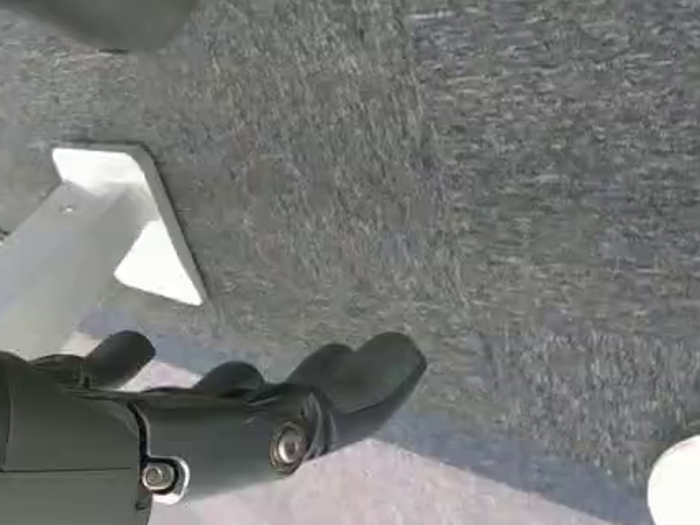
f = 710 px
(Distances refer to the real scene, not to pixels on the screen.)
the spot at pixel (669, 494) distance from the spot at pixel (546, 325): 217 mm.
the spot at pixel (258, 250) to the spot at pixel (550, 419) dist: 448 mm.
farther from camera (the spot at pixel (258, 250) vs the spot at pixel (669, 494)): The spot at pixel (258, 250).
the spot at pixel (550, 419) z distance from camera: 907 mm.
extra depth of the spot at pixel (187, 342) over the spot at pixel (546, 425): 413 mm.
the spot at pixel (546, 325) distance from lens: 826 mm.
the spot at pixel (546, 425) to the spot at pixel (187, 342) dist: 686 mm.
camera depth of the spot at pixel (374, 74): 760 mm.
